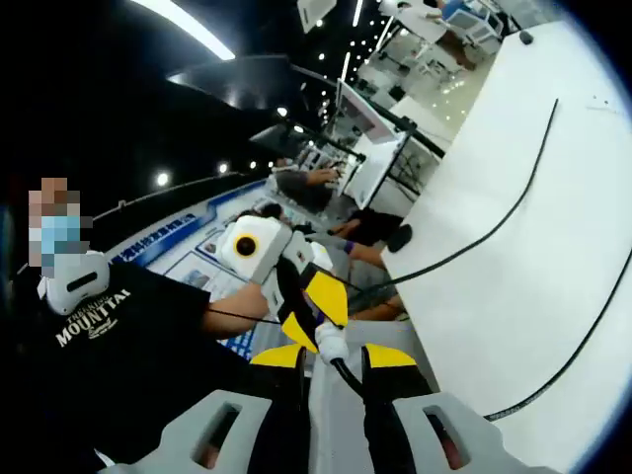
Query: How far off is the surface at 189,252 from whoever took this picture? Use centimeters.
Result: About 165.7 cm.
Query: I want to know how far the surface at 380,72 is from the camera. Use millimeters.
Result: 3763 mm from the camera.
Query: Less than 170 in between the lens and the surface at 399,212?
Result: Yes
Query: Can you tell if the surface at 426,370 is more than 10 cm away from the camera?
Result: Yes
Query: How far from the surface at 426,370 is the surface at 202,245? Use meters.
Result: It comes to 2.072 m.
